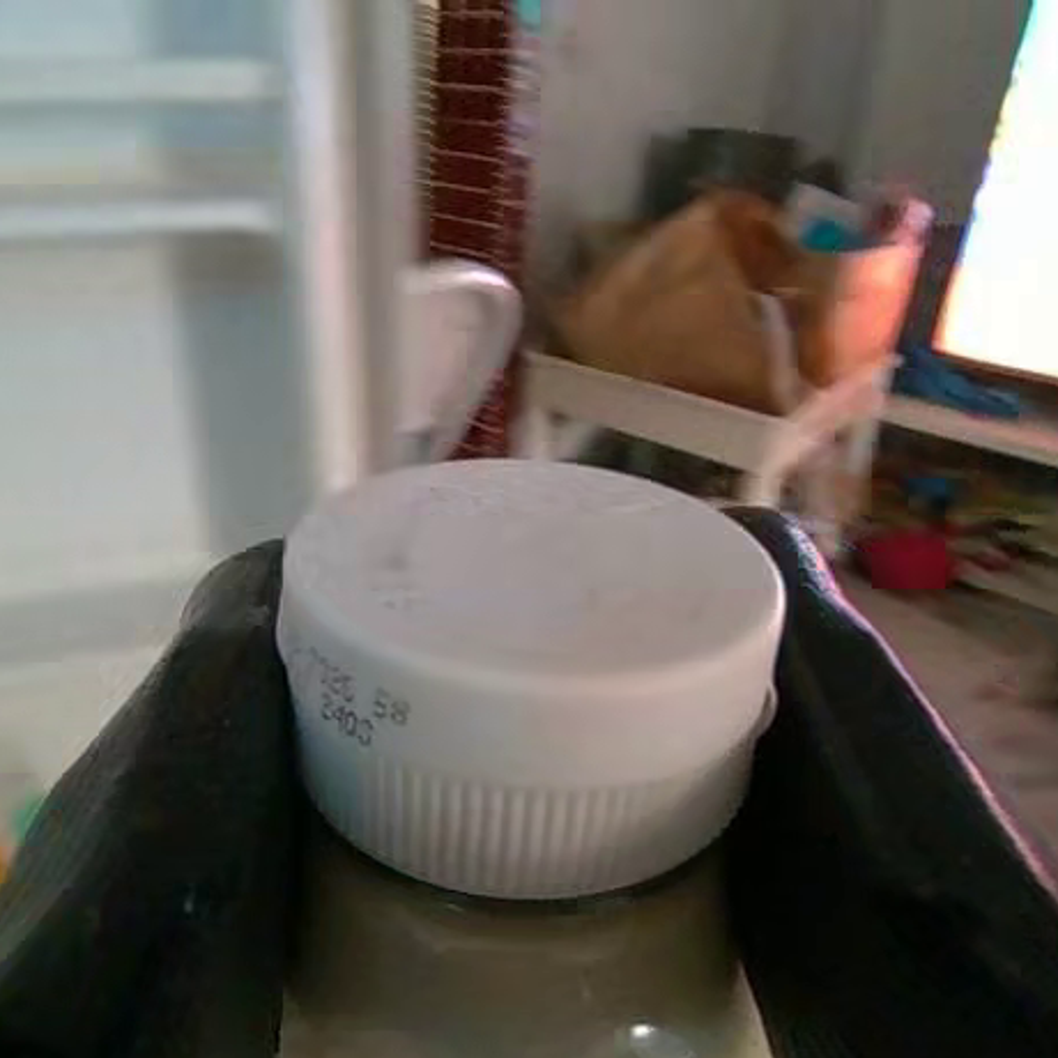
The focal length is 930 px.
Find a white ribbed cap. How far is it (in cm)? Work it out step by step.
Pixel: (530, 645)
Endpoints: (285, 656), (765, 704)
Size in pixels = sqrt((765 - 285)^2 + (704 - 656)^2) = 482 px
True size ≈ 3.4 cm
Depth = focal length * true size / size in pixels = 930 * 3.4 / 482 = 6.6 cm
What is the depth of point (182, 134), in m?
0.345
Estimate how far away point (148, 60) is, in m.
0.377
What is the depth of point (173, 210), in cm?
35.3
